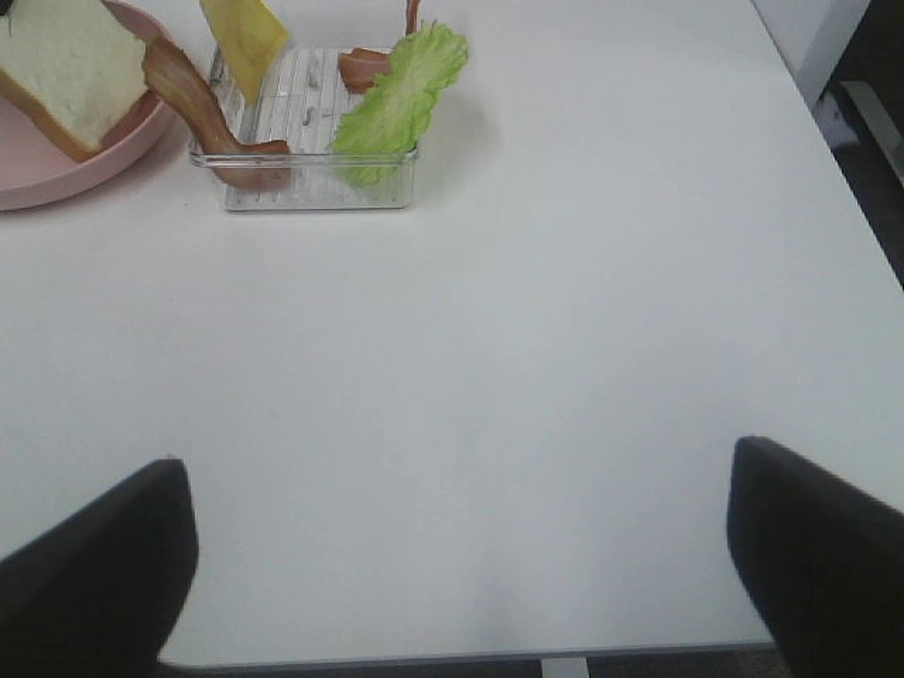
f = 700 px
1. If this image were projected onto a thin translucent screen, which side of the bread at column 71, row 62 would the lettuce at column 387, row 123 seem to be on, right or left, to someone standing behind the screen?
left
2. In the camera view, does sliding the bread at column 71, row 62 away from the lettuce at column 387, row 123 mean moving it left or right?
left
3. After flipping this image so top swaps with bottom, is the plate at column 43, row 177 on the right or left?
left
4. With x increasing rightward, is the step dx from the plate at column 43, row 177 to the image centre positive?
yes
